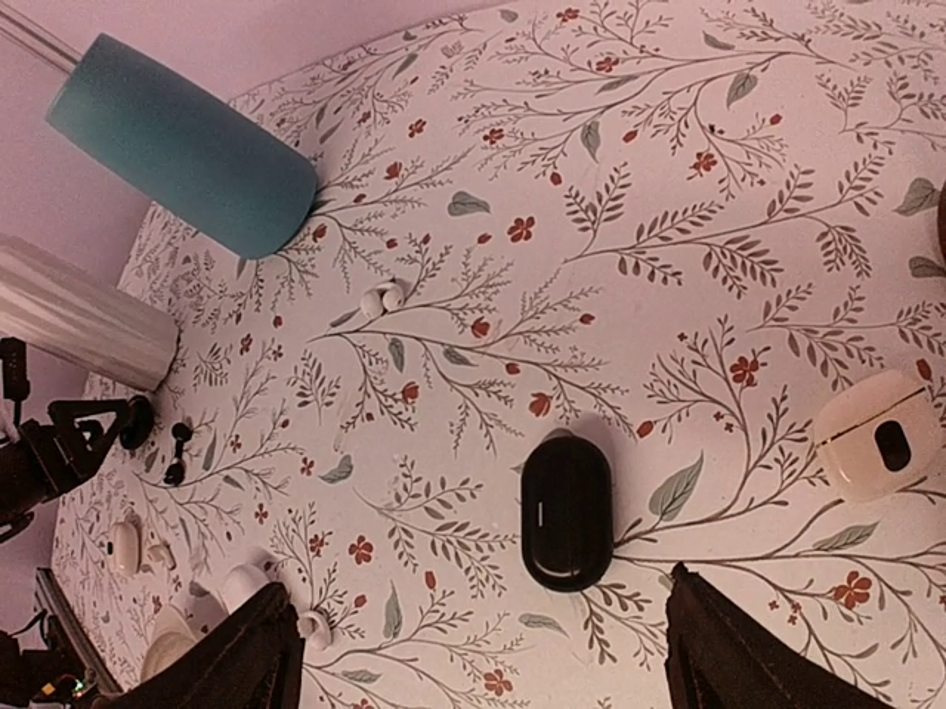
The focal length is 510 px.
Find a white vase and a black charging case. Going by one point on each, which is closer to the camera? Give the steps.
White vase: at (56, 309), depth ≈ 31.8 cm
Black charging case: at (566, 473), depth ≈ 20.0 cm
Depths: 20.0 < 31.8
Closer: black charging case
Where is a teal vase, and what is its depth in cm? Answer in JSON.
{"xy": [145, 121], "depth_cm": 25.3}
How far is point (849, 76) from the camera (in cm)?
20.1
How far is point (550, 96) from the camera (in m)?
0.297
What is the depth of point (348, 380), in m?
0.304
